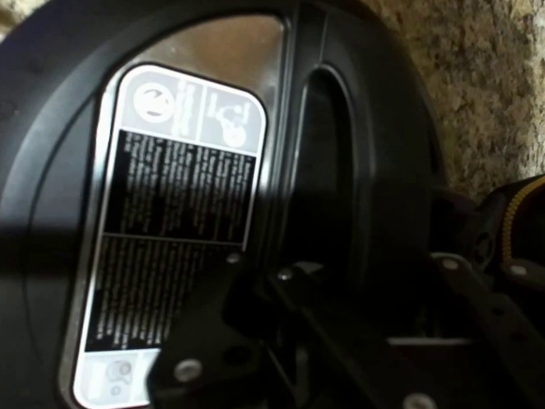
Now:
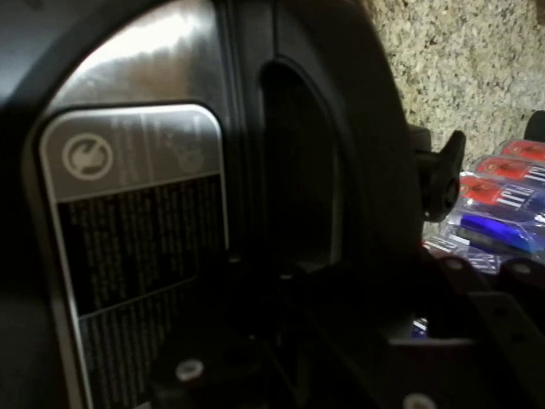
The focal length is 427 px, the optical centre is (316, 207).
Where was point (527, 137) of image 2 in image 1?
out of view
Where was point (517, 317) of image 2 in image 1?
on the gripper
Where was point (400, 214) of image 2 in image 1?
moved
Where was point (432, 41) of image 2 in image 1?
out of view
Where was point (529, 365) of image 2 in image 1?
on the gripper
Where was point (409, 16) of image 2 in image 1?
out of view
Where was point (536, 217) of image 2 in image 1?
out of view
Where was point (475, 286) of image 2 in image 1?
on the gripper
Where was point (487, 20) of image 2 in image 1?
out of view
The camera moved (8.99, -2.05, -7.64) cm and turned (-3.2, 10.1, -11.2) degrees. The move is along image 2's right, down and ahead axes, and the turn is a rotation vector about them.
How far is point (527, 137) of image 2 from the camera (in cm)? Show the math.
In image 1: out of view, so can't triangulate
Depth by eye ≈ 67.6 cm
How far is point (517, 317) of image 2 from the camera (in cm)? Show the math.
In image 1: it moves with the camera, so can't triangulate
Depth by eye ≈ 9.5 cm
